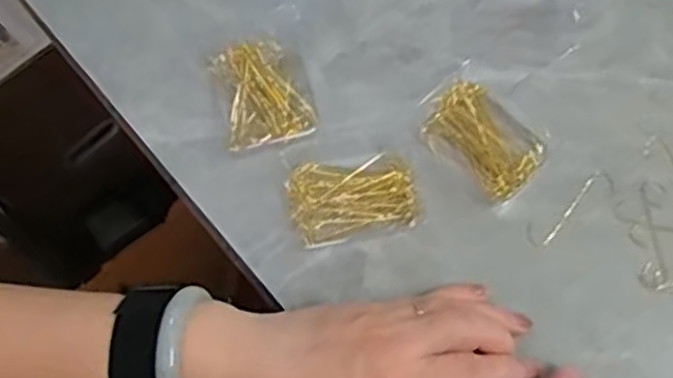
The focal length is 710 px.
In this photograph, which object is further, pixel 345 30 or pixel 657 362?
pixel 345 30

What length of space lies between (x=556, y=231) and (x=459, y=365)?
11.4cm

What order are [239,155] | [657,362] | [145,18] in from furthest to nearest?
[145,18]
[239,155]
[657,362]

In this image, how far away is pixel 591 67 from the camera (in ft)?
1.448

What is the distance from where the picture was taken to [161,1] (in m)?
0.464

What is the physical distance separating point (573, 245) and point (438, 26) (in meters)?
0.162

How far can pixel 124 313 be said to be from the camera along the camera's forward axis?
1.119 feet

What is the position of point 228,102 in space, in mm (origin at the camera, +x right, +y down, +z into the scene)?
(-65, -53, 427)

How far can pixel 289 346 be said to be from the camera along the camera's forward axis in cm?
33.0

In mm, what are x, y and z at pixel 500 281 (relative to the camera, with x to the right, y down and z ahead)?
(91, 51, 392)

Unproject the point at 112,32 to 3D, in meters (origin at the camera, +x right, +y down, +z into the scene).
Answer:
(-0.146, -0.102, 0.463)

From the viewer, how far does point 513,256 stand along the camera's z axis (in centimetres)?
39.8

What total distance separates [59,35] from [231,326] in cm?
24.9

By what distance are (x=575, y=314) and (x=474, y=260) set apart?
2.39 inches

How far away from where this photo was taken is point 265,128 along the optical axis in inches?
16.08

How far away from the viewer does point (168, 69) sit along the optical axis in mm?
446

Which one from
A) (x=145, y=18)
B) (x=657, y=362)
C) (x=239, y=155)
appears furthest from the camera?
(x=145, y=18)

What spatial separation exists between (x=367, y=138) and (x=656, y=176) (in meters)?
0.170

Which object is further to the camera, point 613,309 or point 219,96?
point 219,96

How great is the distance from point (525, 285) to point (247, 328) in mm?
158

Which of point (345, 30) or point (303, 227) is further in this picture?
point (345, 30)

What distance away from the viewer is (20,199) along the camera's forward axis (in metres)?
1.025

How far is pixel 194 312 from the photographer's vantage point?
0.338m
